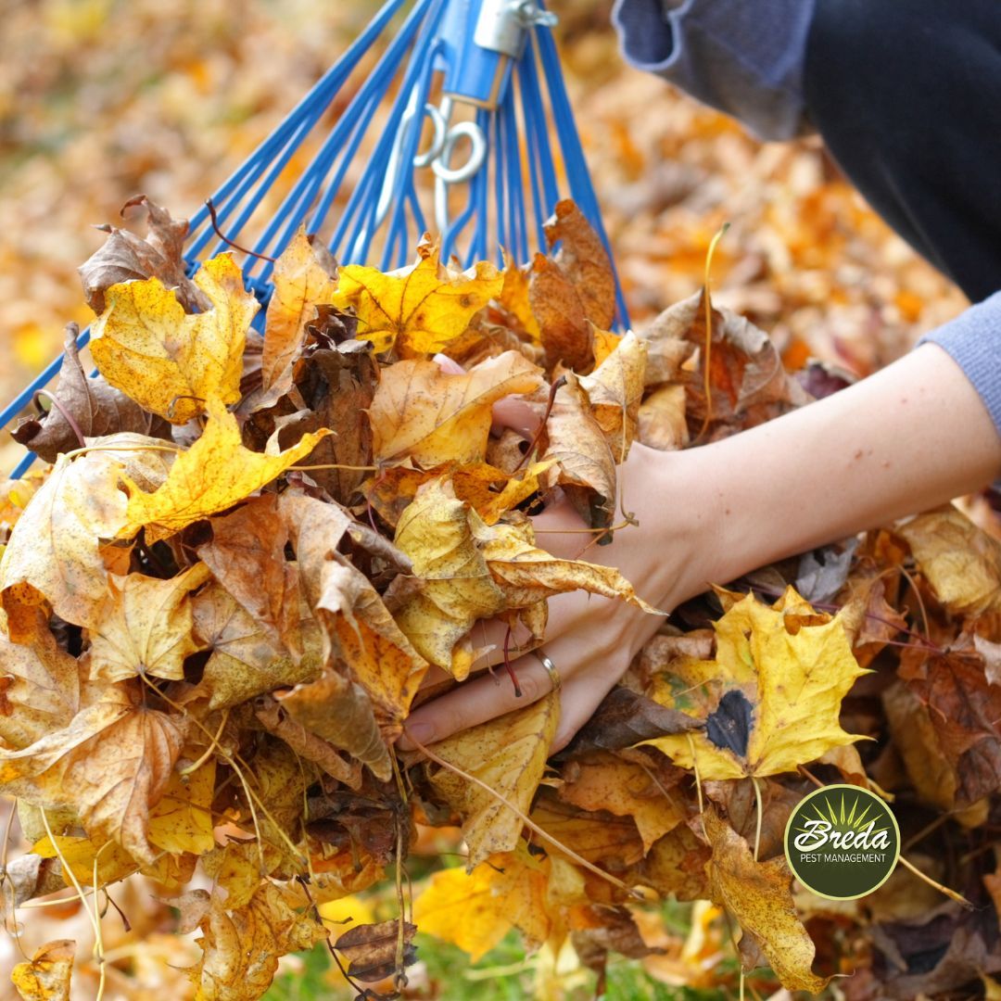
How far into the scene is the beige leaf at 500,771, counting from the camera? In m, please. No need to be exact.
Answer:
About 0.79 metres.
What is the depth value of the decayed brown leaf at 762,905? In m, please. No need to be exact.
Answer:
About 0.78 metres.
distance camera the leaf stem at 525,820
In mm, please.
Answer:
About 759 millimetres.
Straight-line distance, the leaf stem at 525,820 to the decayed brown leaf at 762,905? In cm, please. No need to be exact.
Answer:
About 12 centimetres.
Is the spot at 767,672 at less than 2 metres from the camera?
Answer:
Yes.
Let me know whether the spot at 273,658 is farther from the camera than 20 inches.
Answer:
Yes.
